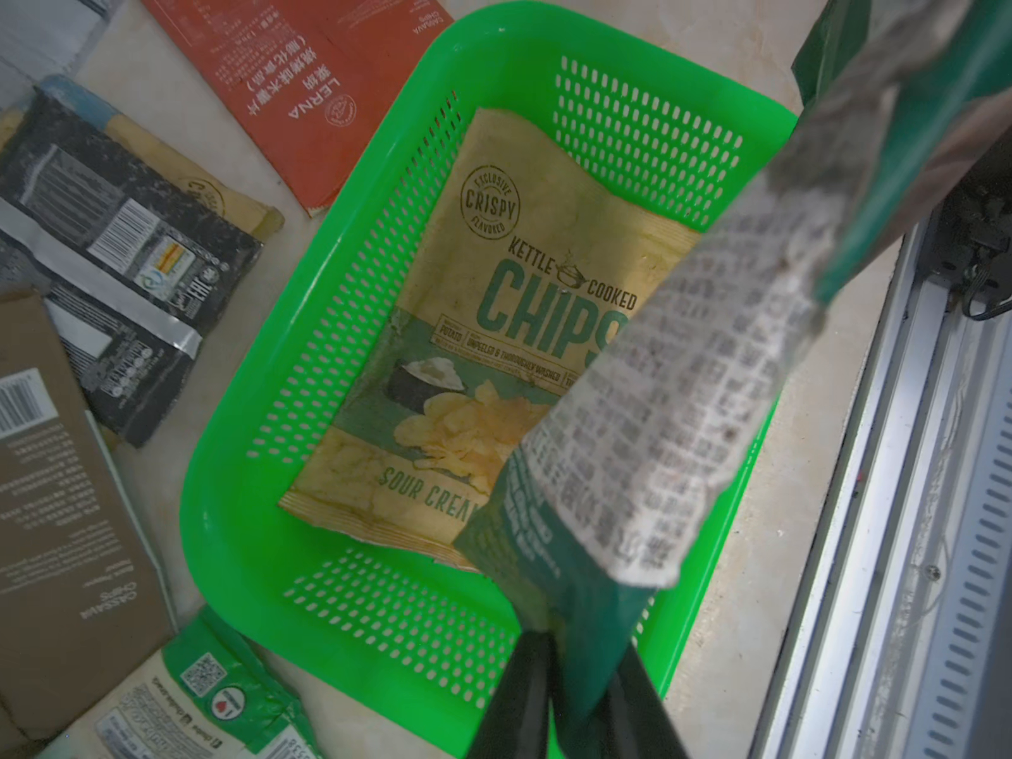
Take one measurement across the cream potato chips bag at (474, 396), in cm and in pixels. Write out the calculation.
Actual size ≈ 27.8 cm
Opposite edges: (399, 546), (587, 175)
Size in pixels = √((587 − 399)² + (546 − 175)²) = 416 px
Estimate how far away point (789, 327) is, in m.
0.054
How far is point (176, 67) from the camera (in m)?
0.355
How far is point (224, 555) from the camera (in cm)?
21.5
